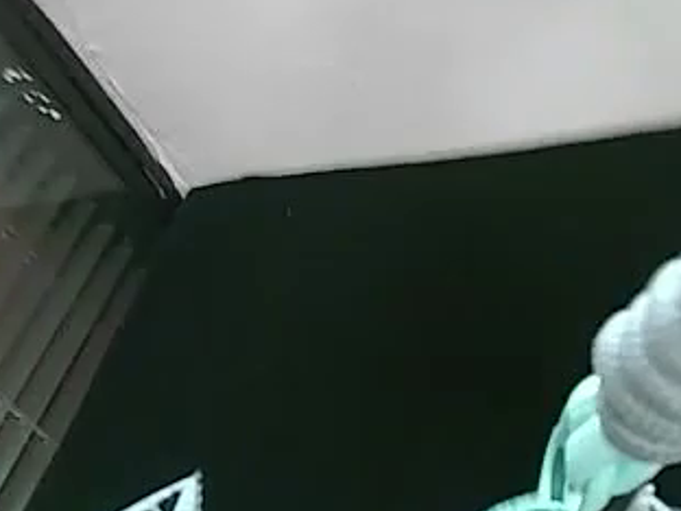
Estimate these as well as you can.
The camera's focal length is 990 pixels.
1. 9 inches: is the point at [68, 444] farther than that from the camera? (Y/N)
Y
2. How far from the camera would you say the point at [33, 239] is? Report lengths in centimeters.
54.3 centimeters
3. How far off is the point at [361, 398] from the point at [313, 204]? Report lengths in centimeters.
13.3 centimeters
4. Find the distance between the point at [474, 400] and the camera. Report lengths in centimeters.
42.9 centimeters
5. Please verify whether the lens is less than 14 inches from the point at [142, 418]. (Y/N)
N
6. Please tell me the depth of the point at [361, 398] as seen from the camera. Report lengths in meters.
0.451 meters
